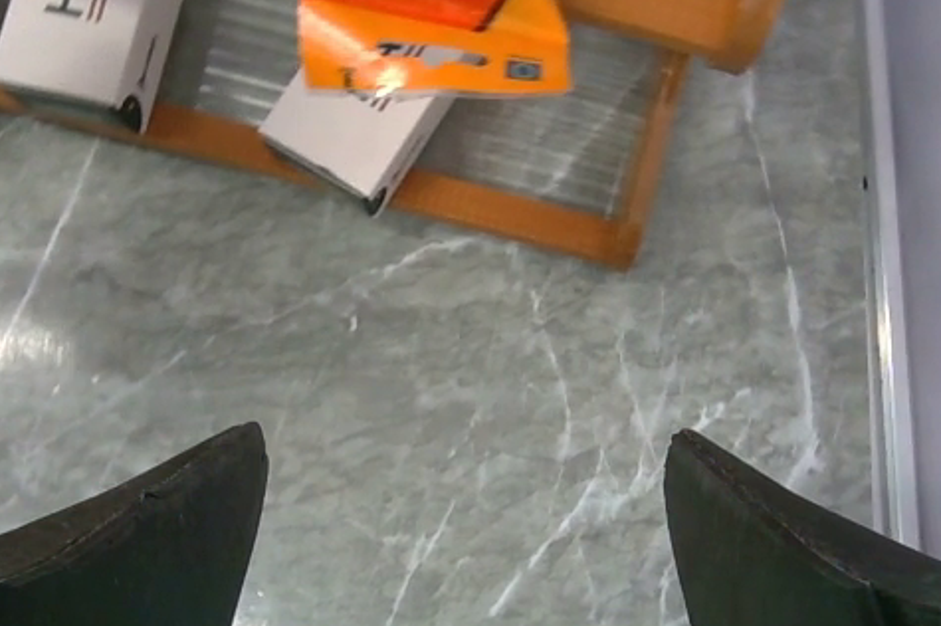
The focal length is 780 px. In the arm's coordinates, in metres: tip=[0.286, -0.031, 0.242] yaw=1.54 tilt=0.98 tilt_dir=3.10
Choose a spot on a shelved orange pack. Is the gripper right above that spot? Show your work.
Shelved orange pack: pixel (438, 2)
Going straight down, the gripper lands at: (470, 439)
Offset right in the picture ≈ -0.008 m
Offset up in the picture ≈ 0.116 m
Picture right, in the arm's axes = (cos(yaw), sin(yaw)) = (cos(1.54), sin(1.54)) = (0.031, 1.000)
Picture up, in the arm's axes = (-sin(yaw), cos(yaw)) = (-1.000, 0.031)
Move = offset right × picture right + offset up × picture up = -0.008 × (0.031, 1.000) + 0.116 × (-1.000, 0.031) = (-0.116, -0.004) m
Goal = tip + move = (0.286, -0.031) + (-0.116, -0.004) = (0.170, -0.035) m
Distance to move = √((-0.116)² + (-0.004)²) = 0.116 m
Lined up (within 0.02 m)? 0.116 ≥ 0.02, so no
